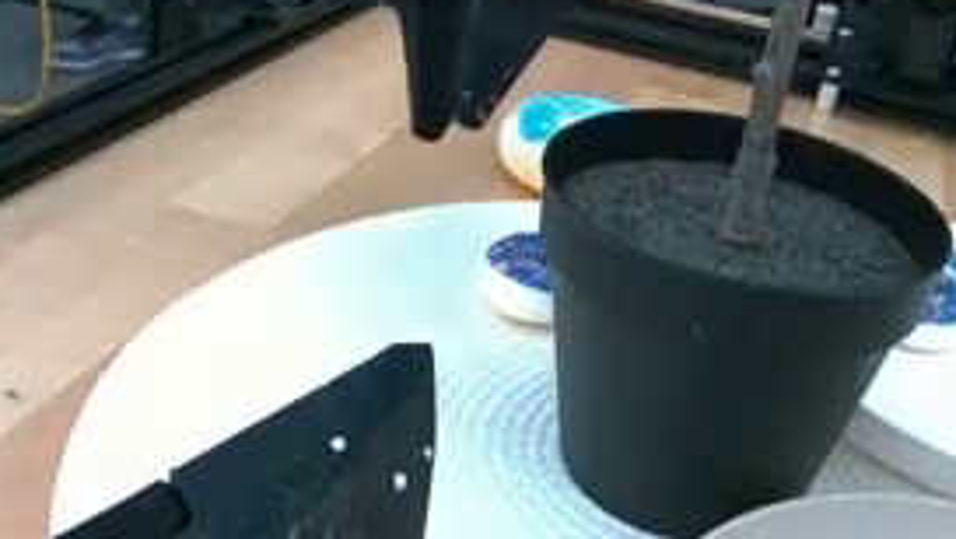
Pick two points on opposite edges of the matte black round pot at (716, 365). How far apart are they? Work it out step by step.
Actual span ≈ 9.9 cm
Edge pixels: (553, 317), (903, 336)
Span in pixels = sqrt((903 - 553)^2 + (336 - 317)^2) = 351 px
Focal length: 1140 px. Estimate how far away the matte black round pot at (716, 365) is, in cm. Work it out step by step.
Depth = focal length * actual span / span in pixels = 1140 * 9.9 / 351 = 32.2 cm
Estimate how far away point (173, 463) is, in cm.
33.0
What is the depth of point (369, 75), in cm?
65.7
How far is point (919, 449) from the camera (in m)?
0.368
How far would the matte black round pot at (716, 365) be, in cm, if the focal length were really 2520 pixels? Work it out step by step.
Depth = focal length * actual span / span in pixels = 2520 * 9.9 / 351 = 71.1 cm
